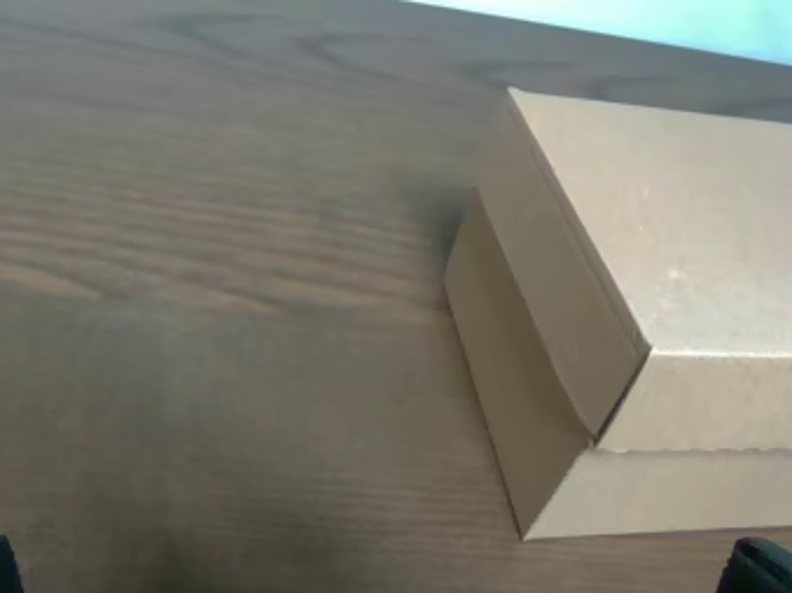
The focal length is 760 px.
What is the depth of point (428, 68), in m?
0.512
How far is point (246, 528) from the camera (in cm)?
24.9
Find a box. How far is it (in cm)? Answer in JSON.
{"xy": [781, 342], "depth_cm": 20.5}
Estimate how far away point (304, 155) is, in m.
0.409
